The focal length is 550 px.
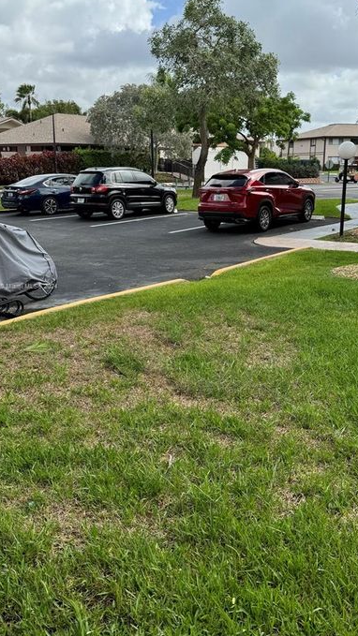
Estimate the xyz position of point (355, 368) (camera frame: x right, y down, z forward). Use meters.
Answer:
(1.29, 0.37, 4.03)

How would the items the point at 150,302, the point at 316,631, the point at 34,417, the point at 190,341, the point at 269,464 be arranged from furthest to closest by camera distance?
the point at 150,302, the point at 190,341, the point at 34,417, the point at 269,464, the point at 316,631

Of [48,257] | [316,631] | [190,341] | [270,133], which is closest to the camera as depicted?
[316,631]

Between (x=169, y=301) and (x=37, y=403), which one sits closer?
(x=37, y=403)

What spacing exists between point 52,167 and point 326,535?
41.0m

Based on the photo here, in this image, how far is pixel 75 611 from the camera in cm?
200

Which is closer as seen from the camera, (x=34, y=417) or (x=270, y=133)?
(x=34, y=417)

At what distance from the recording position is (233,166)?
53.9 m

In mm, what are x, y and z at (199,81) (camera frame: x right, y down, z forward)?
(857, -10117, 23015)

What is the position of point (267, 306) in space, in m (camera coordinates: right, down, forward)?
(0.94, -0.12, 5.84)

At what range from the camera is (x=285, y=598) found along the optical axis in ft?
6.54

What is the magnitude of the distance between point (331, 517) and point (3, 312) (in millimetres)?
4803

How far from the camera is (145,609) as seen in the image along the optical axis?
199cm

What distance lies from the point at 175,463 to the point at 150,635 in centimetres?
103

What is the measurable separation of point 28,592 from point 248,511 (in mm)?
954

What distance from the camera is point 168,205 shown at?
1935 cm

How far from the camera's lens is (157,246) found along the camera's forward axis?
12410 millimetres

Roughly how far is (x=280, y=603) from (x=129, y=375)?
232 cm

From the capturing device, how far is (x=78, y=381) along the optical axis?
4.01 m

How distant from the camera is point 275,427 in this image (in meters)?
3.26

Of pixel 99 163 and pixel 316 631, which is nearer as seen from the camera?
pixel 316 631

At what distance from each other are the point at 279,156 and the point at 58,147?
30211 millimetres

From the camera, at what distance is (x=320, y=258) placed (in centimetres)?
969
